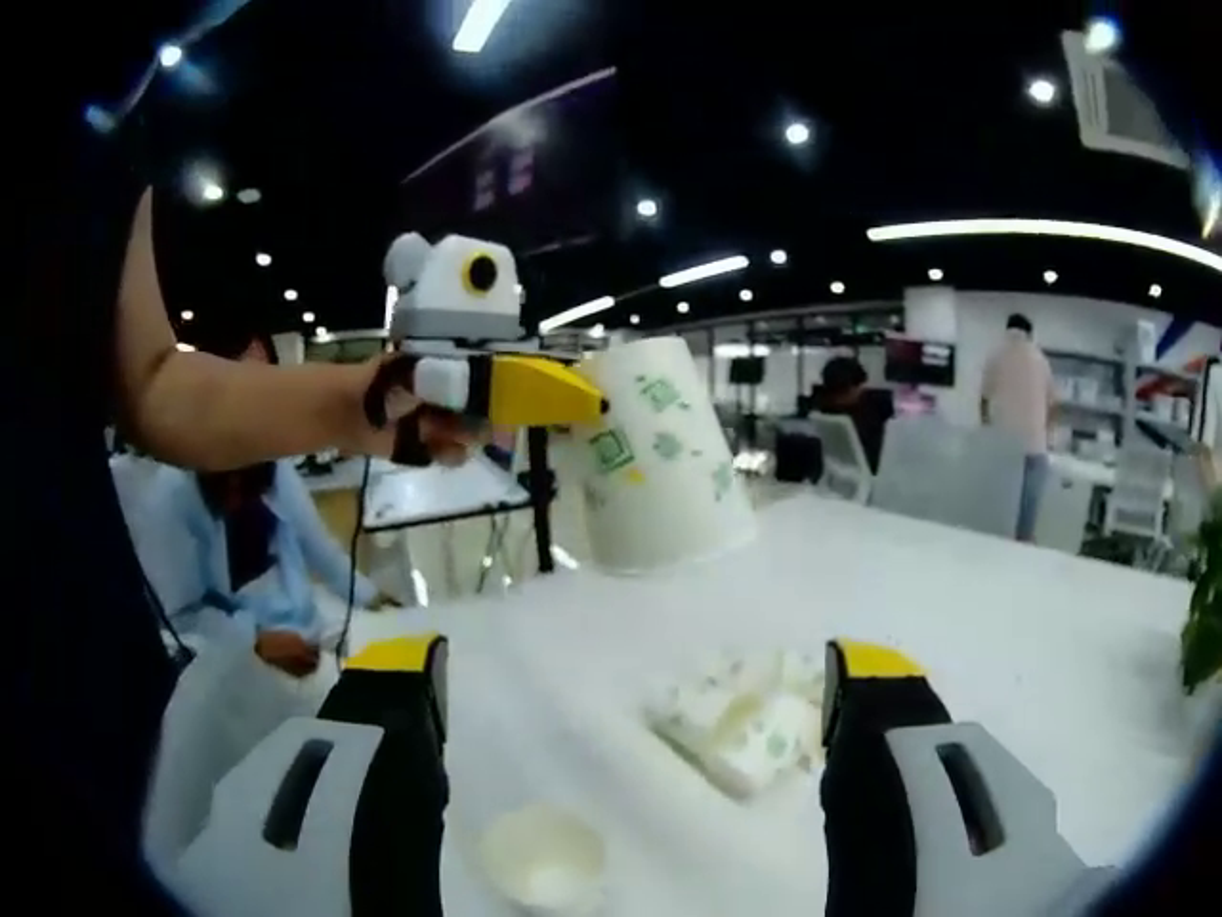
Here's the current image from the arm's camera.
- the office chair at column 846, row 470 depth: 209.7 cm.
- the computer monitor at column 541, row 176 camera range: 52.4 cm.
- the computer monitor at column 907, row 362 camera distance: 235.2 cm.
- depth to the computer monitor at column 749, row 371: 474.5 cm.
